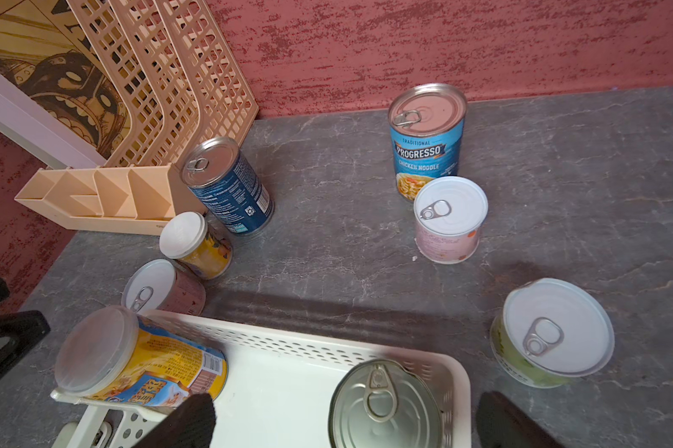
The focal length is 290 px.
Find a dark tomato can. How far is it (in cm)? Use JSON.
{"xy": [385, 426], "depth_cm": 18.5}
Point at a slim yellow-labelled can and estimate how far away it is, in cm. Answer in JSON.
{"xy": [146, 356], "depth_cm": 24.0}
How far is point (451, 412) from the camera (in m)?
0.214
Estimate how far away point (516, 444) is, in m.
0.072
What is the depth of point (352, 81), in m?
0.525
